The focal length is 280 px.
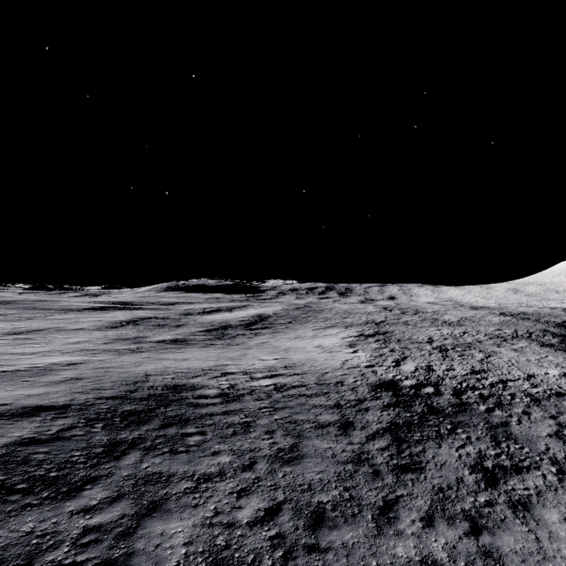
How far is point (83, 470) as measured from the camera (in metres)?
8.08

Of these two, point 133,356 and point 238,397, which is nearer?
point 238,397

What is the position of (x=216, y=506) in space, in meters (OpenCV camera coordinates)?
(-1.73, 5.77, 7.31)

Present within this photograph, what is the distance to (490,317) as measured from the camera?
47.8 metres

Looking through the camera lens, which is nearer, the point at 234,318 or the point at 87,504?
the point at 87,504

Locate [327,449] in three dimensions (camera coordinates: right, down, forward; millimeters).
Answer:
(1659, 6194, 10516)

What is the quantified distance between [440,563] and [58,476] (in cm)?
986

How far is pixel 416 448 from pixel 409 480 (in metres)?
2.27

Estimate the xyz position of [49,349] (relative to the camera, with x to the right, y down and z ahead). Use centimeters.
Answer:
(-1818, 519, 2200)

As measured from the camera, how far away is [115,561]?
562 cm

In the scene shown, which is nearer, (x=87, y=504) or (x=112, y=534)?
(x=112, y=534)

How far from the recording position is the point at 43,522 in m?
6.27

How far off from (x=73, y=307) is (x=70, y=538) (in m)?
64.6

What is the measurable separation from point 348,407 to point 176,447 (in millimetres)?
8516

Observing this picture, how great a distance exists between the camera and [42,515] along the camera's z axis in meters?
6.44

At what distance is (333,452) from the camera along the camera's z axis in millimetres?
10367

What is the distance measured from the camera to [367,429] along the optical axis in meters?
12.4

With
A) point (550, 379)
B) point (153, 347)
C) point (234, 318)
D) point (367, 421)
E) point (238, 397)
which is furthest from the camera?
point (234, 318)

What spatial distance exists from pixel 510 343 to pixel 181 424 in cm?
3487

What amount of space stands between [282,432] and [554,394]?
16.9m

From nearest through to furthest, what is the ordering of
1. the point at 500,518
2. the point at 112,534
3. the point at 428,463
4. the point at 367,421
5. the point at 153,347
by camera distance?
the point at 112,534 → the point at 500,518 → the point at 428,463 → the point at 367,421 → the point at 153,347

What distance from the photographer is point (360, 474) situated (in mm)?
9234

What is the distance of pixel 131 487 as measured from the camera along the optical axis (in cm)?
763
